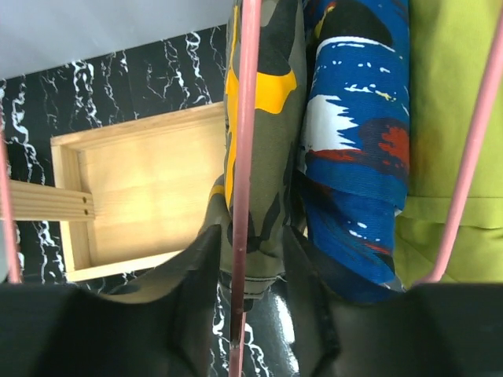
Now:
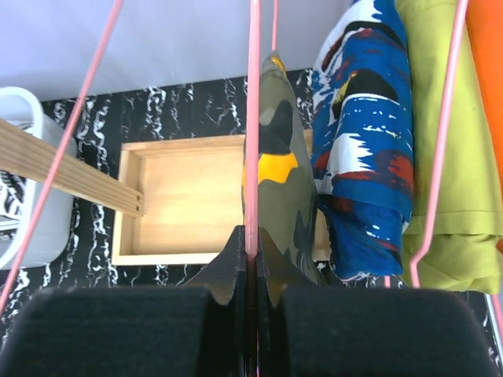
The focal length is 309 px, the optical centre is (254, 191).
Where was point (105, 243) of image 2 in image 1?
[58, 256]
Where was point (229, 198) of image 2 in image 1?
[191, 183]
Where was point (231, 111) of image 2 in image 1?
[177, 80]
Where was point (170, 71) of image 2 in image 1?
[93, 39]
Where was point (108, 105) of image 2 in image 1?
[24, 91]
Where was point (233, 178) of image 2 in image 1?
[191, 160]
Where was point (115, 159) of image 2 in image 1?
[48, 156]
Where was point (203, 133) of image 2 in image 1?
[148, 111]
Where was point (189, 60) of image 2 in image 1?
[112, 22]
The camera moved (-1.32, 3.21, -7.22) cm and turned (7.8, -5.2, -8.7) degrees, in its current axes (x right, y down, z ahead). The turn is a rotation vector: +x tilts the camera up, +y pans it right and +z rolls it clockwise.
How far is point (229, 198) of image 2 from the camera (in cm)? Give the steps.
Match in image 1: (191, 183)
Lens distortion: small
Without the rotation = (191, 183) rotated by (-7.8, 5.2, 8.7) degrees = (218, 218)
Shift in y = 218 - 198 = 20 px
Pixels from centre = 218 - 191 = 27 px
Depth = (focal length * move down - pixels from centre * move ahead) / shift = (309 * 3.21 - 27 * (-7.22)) / 20 = (991.89 - (-194.94)) / 20 = 1186.83 / 20 = 59.3 cm
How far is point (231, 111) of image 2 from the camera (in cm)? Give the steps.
Match in image 1: (177, 80)
Lens distortion: small
Without the rotation = (177, 80) rotated by (-7.8, 5.2, 8.7) degrees = (222, 119)
Shift in x = 222 - 231 = -9 px, too small to triangulate
Estimated depth ≈ 66.1 cm
